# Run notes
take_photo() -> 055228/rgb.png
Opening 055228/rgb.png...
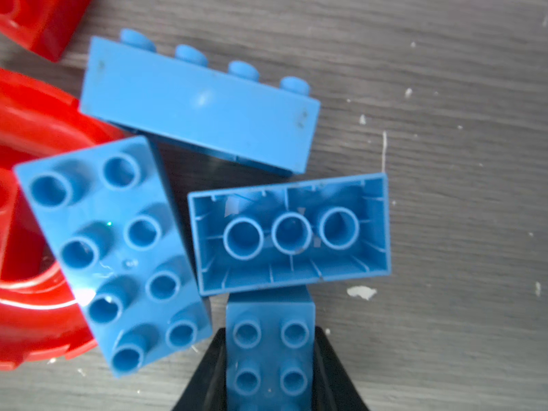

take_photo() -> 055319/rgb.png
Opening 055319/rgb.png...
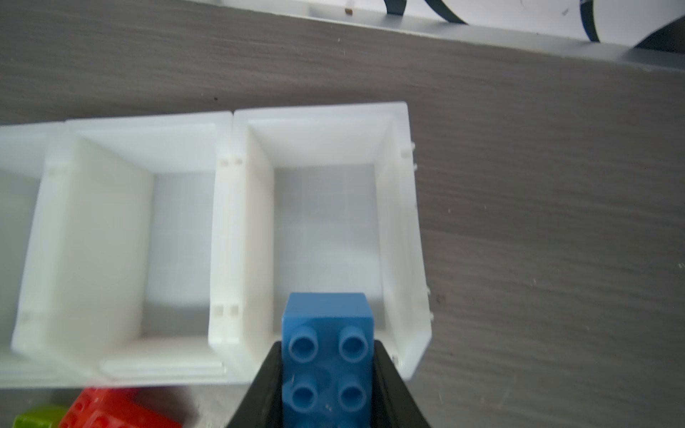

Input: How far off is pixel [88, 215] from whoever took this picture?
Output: Pixel [88, 215] sits about 17.2 centimeters away.
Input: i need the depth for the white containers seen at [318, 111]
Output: Roughly 16.3 centimeters.
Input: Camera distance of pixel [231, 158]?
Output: Roughly 15.8 centimeters from the viewpoint.
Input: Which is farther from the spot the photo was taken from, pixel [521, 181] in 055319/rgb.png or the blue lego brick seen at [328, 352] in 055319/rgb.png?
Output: Pixel [521, 181] in 055319/rgb.png is deeper.
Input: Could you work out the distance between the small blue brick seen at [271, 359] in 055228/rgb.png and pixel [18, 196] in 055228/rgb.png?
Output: I'd say 10.0 centimeters.
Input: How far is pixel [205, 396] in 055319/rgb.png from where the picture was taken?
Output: I'd say 20.6 centimeters.
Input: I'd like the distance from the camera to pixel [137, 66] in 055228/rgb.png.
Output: Looks like 6.4 centimeters.
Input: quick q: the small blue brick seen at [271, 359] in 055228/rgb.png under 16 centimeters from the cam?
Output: yep
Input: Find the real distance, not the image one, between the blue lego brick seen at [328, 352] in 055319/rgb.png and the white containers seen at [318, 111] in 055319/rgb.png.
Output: Around 13.8 centimeters.
